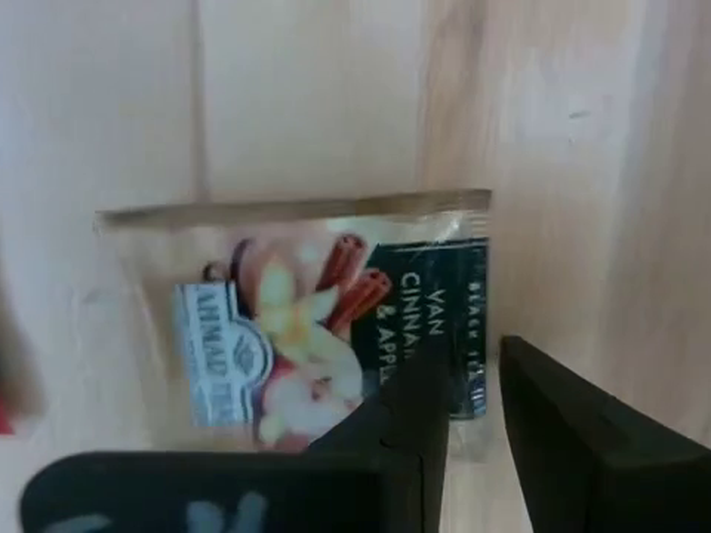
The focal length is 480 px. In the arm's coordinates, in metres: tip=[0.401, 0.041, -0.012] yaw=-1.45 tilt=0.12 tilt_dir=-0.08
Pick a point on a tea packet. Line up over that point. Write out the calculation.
Tea packet: pixel (323, 333)
Spot straight below the gripper: (475, 351)
Gap right in the picture ≈ -0.034 m
Gap up in the picture ≈ 0.006 m
Picture right, in the arm's axes = (cos(yaw), sin(yaw)) = (cos(-1.45), sin(-1.45)) = (0.121, -0.993)
Picture up, in the arm's axes = (-sin(yaw), cos(yaw)) = (0.993, 0.121)
Move = gap right × picture right + gap up × picture up = -0.034 × (0.121, -0.993) + 0.006 × (0.993, 0.121) = (0.002, 0.034) m
Target = tip + move = (0.401, 0.041) + (0.002, 0.034) = (0.403, 0.075) m
Distance to move = √(0.002² + 0.034²) = 0.034 m
Lined up before the move (within 0.02 m)? 0.034 ≥ 0.02, so no
